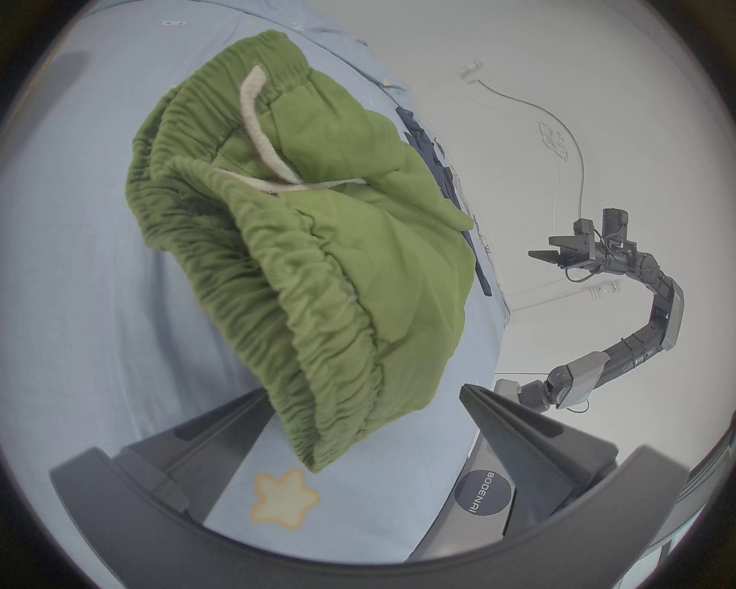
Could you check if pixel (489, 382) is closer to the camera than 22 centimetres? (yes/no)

No.

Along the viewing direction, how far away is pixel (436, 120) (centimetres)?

That's 88.2 centimetres.

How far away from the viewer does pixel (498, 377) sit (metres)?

Roughly 0.458 metres.

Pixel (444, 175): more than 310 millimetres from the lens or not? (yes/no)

Yes.

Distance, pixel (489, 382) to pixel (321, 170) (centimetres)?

Roughly 45.3 centimetres.

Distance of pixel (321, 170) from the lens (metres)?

Pixel (321, 170) sits about 0.093 metres away.

